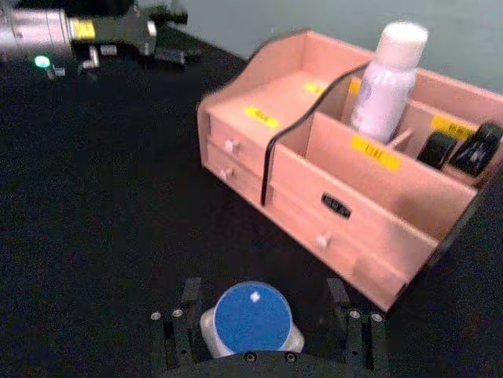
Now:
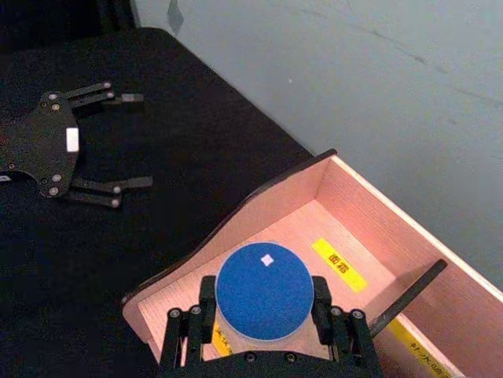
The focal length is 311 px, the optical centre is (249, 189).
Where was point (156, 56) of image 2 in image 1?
[165, 39]
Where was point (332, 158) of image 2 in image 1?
[308, 34]
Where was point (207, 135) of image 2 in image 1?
[217, 77]
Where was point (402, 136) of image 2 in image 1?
[351, 42]
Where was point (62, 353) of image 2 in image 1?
[148, 174]
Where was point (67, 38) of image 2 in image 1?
hidden
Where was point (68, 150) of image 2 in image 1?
[150, 34]
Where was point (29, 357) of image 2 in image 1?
[127, 177]
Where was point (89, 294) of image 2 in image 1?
[157, 150]
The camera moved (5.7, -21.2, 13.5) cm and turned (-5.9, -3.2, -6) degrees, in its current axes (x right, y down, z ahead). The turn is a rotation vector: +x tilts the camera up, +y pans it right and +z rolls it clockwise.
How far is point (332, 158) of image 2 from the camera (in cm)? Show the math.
In image 1: (308, 34)
Lens distortion: small
Corrected for the turn = (308, 34) rotated by (5.9, 3.2, 6) degrees = (349, -2)
Parallax in y = -2 - 158 = -160 px
Pixels from centre = -2 - 189 = -191 px
Depth = (focal length * move down - pixels from centre * move ahead) / parallax = (311 * (-21.2) - (-191) * 13.5) / (-160) = (-6593.2 - (-2578.5)) / (-160) = -4014.7 / (-160) = 25.1 cm
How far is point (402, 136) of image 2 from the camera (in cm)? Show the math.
In image 1: (351, 42)
Lens distortion: small
Corrected for the turn = (351, 42) rotated by (5.9, 3.2, 6) degrees = (395, 10)
Parallax in y = 10 - 136 = -126 px
Pixels from centre = 10 - 189 = -179 px
Depth = (focal length * move down - pixels from centre * move ahead) / parallax = (311 * (-21.2) - (-179) * 13.5) / (-126) = (-6593.2 - (-2416.5)) / (-126) = -4176.7 / (-126) = 33.1 cm
